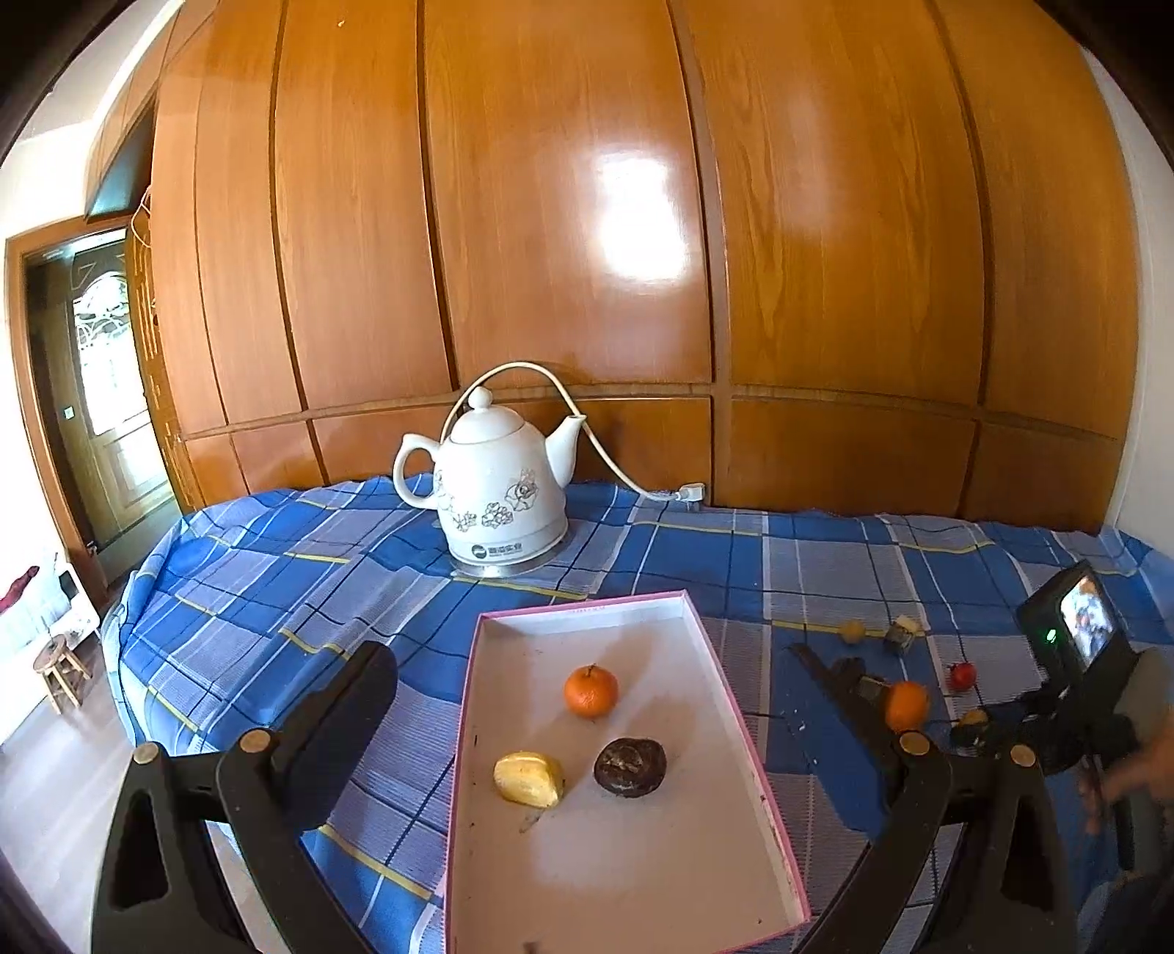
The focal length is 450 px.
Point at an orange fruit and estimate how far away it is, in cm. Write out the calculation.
Location: (588, 690)
Edge pixels: (566, 679), (616, 704)
Apparent span = √((616 - 566)² + (704 - 679)²) = 56 px
Actual span ≈ 4.0 cm
Depth = focal length · actual span / apparent span = 450 · 4.0 / 56 = 32.1 cm
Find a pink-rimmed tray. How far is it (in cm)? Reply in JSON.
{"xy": [690, 866], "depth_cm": 20.0}
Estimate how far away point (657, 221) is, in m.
0.46
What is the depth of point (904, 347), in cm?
43.5
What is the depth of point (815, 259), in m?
0.43
